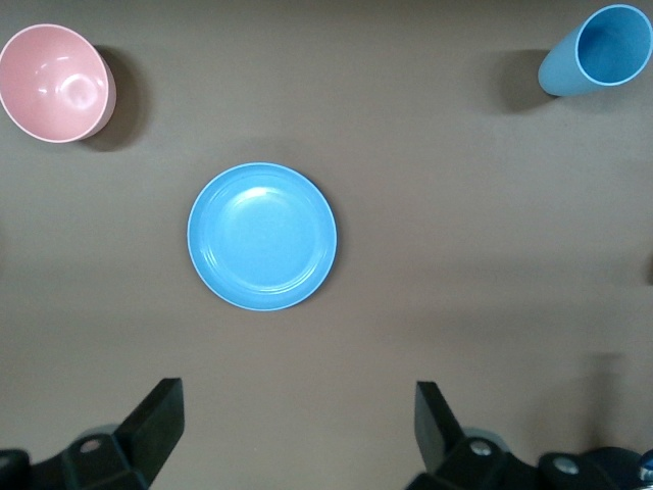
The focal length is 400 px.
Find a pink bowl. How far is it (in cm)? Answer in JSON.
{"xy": [57, 86], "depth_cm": 50.5}
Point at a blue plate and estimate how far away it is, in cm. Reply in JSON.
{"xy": [261, 225], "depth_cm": 53.5}
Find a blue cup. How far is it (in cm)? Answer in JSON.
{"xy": [604, 53], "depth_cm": 46.2}
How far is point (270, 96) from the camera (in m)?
0.515
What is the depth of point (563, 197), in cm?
52.4
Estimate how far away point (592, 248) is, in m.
0.532
